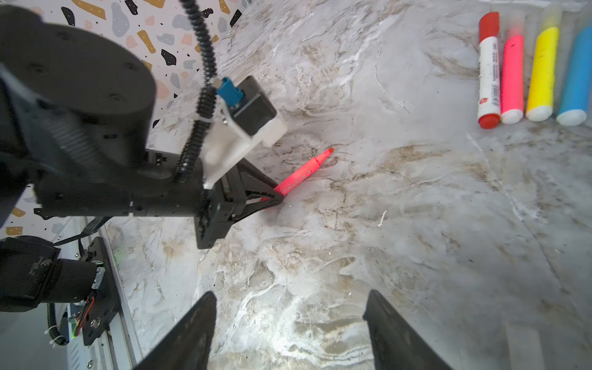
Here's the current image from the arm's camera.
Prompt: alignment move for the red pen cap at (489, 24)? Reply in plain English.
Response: Go 9.0 inches to the right and 5.2 inches up.

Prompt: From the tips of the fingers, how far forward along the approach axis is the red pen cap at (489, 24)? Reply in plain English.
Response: Still 8.8 inches.

